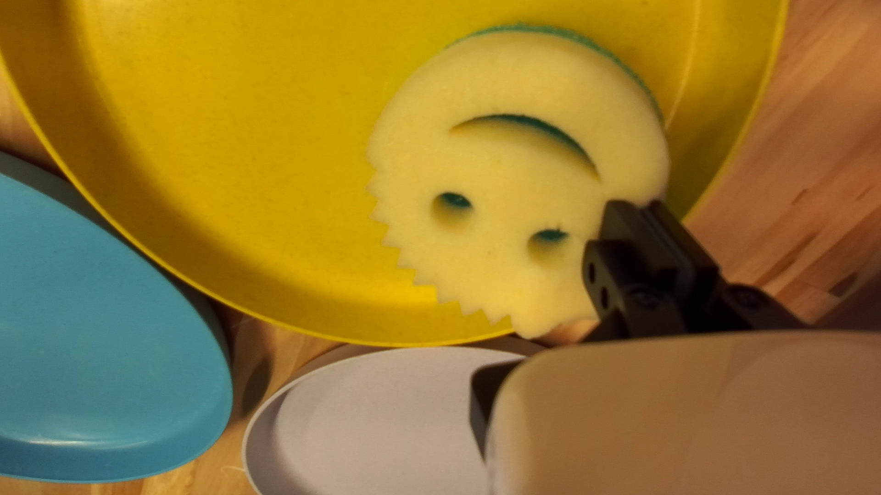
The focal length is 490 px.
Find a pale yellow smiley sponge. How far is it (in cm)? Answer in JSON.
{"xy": [495, 173], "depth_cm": 15.6}
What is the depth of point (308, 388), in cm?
29.4
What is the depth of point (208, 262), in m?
0.218
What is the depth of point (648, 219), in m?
0.137
